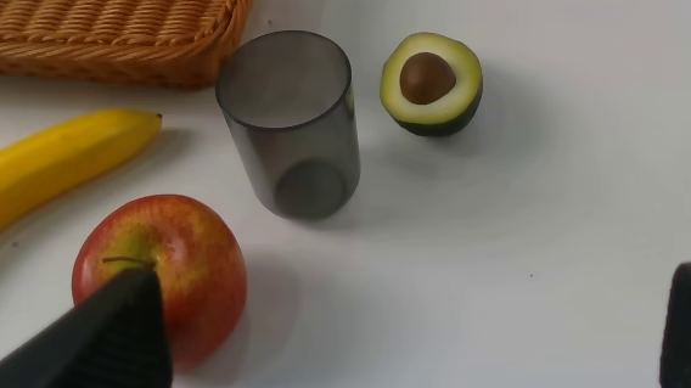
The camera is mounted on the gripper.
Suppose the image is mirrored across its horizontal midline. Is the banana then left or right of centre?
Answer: left
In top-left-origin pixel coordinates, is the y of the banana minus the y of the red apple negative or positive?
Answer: negative
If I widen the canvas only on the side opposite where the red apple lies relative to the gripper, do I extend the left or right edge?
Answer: right
